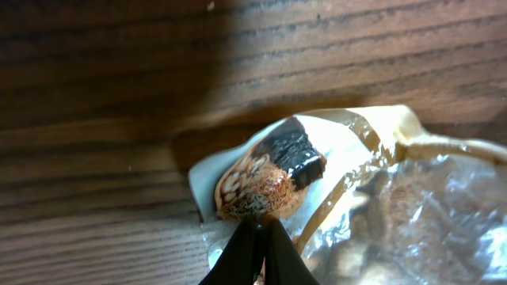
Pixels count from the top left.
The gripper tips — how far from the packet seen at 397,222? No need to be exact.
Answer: Around 67 mm
